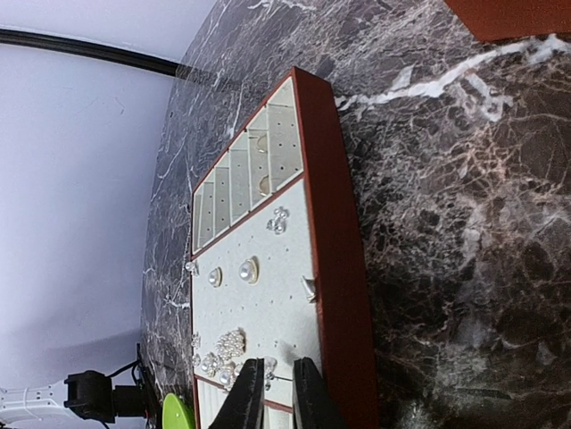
### How far is the surface at (168, 184) away from the surface at (96, 356)?
[A] 48 cm
[B] 22 cm
[C] 70 cm
[D] 33 cm
[A] 48 cm

### How far is the surface at (294, 373) away from the surface at (293, 218)?
[A] 3 cm
[B] 6 cm
[B] 6 cm

### How far is the surface at (51, 191) away from the surface at (500, 107)?
[A] 157 cm
[B] 78 cm
[B] 78 cm

### Find the distance between the surface at (69, 137) and the camera.
[A] 60 cm
[B] 125 cm
[A] 60 cm

### What's the camera depth reading for the surface at (51, 191)?
[A] 26 cm
[B] 58 cm
[B] 58 cm

### What is the distance between the camera and the surface at (294, 373)?
[A] 8 cm
[B] 14 cm
[C] 25 cm
[D] 5 cm
[A] 8 cm

### i need the depth for the surface at (168, 184)
[A] 95 cm
[B] 49 cm
[C] 186 cm
[D] 25 cm
[B] 49 cm

